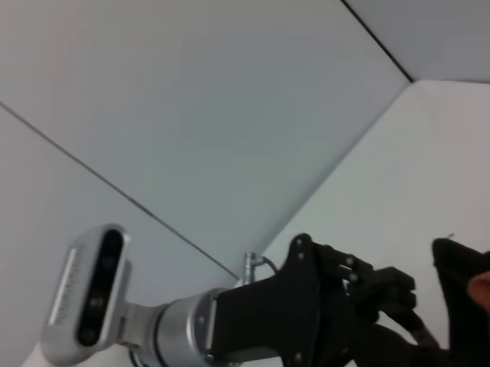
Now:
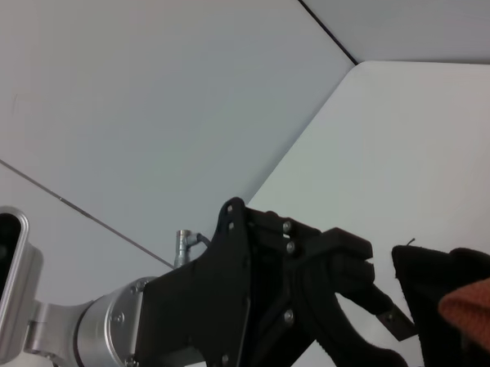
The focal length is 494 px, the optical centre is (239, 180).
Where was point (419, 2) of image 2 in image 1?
[476, 26]
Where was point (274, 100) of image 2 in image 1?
[329, 115]
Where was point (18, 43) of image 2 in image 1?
[100, 56]
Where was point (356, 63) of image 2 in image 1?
[412, 81]
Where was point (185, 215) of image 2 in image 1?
[239, 219]
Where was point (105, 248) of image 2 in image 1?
[164, 246]
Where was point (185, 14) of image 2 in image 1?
[249, 32]
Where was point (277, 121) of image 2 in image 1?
[331, 134]
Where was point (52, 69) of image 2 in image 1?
[128, 80]
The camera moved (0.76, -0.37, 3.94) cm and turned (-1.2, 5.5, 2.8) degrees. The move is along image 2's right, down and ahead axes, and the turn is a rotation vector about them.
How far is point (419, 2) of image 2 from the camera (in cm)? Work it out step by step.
In image 1: (476, 26)
Lens distortion: small
Without the rotation = (476, 26) rotated by (1.2, -5.5, -2.8) degrees = (414, 11)
Shift in y = 11 - 2 = 9 px, too small to triangulate
Depth by eye ~ 51.8 cm
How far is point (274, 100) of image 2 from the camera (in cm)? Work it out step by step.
In image 1: (329, 115)
Lens distortion: small
Without the rotation = (329, 115) rotated by (1.2, -5.5, -2.8) degrees = (277, 102)
Shift in x = 277 - 274 = 3 px, too small to triangulate
Depth by eye ~ 70.9 cm
